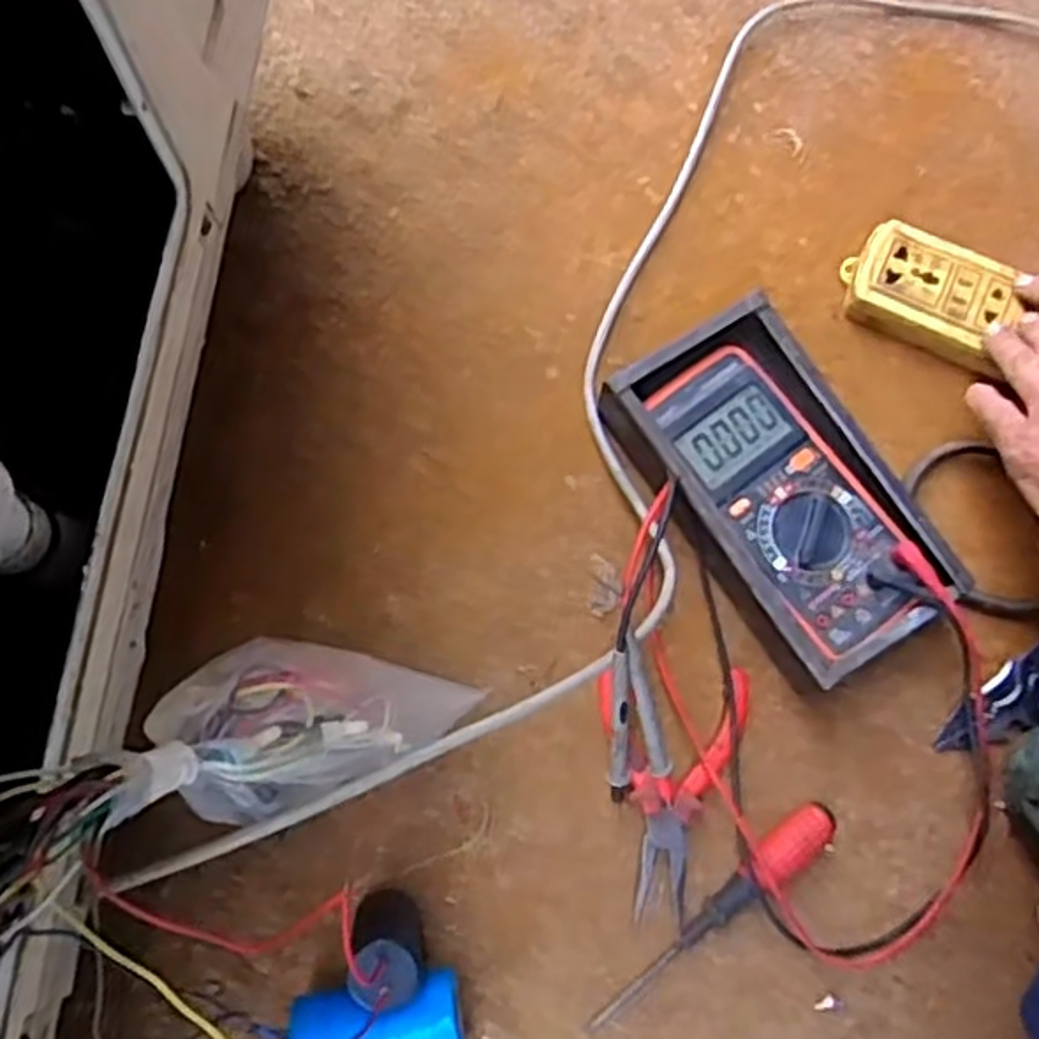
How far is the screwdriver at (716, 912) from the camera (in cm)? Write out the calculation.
Edge pixels: (593, 1029), (830, 811)
Actual span across the view ≈ 16.9 cm
Span in the image = √((830 − 593)² + (1029 − 811)²) = 322 px
Focal length ≈ 990 px
Depth = focal length × actual span ÷ span in the image = 990 × 16.9 ÷ 322 = 52.0 cm
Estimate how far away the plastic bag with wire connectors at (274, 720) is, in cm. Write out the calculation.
Edge pixels: (108, 825), (418, 671)
Actual span across the view ≈ 14.9 cm
Span in the image = √((418 − 108)² + (825 − 671)²) = 346 px
Depth = focal length × actual span ÷ span in the image = 990 × 14.9 ÷ 346 = 42.6 cm
